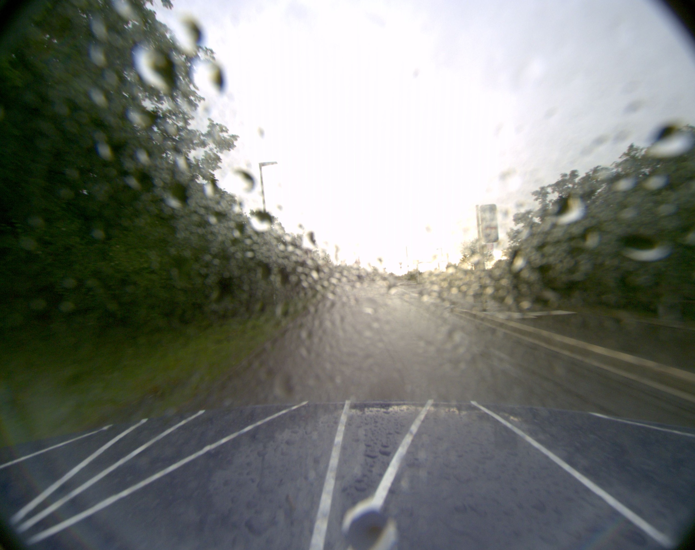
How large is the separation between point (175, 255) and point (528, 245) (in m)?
12.9

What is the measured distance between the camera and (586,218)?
7634 millimetres

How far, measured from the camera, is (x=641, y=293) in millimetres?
6229

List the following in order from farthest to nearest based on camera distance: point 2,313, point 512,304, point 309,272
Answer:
point 309,272 → point 512,304 → point 2,313

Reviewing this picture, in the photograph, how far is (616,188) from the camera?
31.8ft

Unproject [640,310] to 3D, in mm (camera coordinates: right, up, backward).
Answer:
(7546, -831, -6303)

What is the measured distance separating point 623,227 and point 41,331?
14.0 m

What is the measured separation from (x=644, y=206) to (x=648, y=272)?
8.75 ft

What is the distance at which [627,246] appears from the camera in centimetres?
624

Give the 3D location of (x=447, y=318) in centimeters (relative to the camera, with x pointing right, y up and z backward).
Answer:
(340, -139, -843)

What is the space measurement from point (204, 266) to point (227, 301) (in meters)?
1.78

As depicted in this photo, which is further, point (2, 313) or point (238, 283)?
point (238, 283)

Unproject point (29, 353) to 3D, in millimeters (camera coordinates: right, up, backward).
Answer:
(-5843, -1378, -4465)

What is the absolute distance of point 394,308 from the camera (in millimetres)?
11167

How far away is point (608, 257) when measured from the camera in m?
6.29

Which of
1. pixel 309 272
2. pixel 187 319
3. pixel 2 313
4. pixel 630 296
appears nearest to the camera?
pixel 2 313

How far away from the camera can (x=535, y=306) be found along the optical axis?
880cm

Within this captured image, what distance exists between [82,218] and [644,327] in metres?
14.6

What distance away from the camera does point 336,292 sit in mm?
22237

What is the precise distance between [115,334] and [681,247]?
579 inches

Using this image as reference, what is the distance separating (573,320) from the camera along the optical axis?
7.80m

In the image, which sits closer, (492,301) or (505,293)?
(492,301)

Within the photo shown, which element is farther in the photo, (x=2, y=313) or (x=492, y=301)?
(x=492, y=301)
